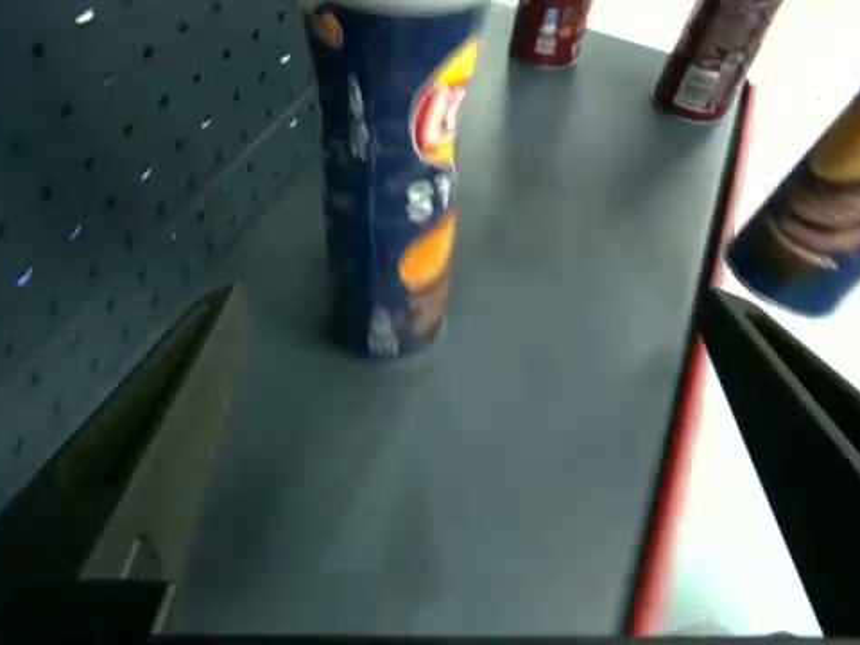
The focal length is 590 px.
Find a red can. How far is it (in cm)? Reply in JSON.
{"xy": [543, 45], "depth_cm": 50.7}
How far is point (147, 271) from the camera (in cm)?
32.5
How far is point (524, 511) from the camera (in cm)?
28.9
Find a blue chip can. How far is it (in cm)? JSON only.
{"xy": [391, 45], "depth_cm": 18.2}
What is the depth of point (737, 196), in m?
0.443
